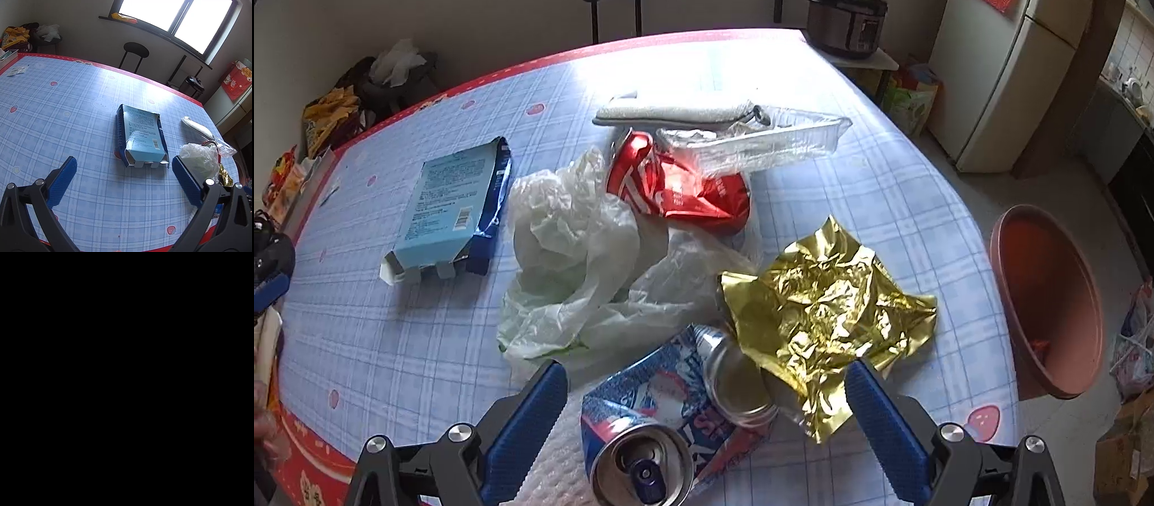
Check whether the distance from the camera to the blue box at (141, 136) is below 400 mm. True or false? True.
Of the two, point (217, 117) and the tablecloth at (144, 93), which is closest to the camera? The tablecloth at (144, 93).
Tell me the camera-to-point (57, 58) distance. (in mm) 429 mm.
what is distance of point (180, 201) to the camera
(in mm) 236 mm.
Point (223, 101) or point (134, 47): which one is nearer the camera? Point (134, 47).
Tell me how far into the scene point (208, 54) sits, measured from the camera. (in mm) 1188 mm.
